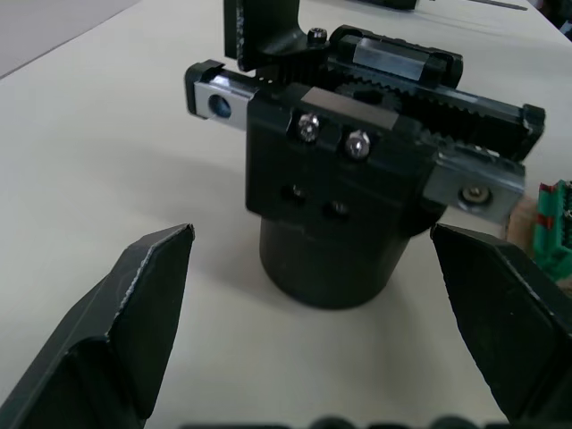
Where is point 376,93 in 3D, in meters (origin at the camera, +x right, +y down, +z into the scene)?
(0.023, -0.031, 0.090)

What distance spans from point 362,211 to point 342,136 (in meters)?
0.02

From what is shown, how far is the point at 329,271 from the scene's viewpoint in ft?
0.34

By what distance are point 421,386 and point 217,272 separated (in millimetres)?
72

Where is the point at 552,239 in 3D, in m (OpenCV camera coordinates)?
(0.100, 0.010, 0.130)

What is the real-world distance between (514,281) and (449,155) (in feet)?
0.09

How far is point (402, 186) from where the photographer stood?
0.07 metres

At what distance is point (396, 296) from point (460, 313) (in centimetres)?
3.9

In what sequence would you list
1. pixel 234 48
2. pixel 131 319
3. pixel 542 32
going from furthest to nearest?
pixel 542 32 > pixel 234 48 > pixel 131 319

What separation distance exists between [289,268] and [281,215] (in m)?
0.03

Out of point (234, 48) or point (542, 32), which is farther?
point (542, 32)

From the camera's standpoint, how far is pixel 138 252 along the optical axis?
73 mm

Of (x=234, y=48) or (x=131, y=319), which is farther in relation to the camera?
(x=234, y=48)

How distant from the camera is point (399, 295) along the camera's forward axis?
0.404 feet

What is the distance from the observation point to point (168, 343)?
0.08 meters

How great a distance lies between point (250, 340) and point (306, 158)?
60 mm

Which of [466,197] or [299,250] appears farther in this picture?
[299,250]

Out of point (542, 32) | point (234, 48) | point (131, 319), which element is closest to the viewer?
point (131, 319)

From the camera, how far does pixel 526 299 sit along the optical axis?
63 mm

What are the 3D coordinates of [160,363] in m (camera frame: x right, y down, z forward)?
(-0.027, 0.032, 0.074)

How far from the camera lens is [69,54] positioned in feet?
0.75

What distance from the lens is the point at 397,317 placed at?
0.383 ft

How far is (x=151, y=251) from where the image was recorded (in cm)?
7.3
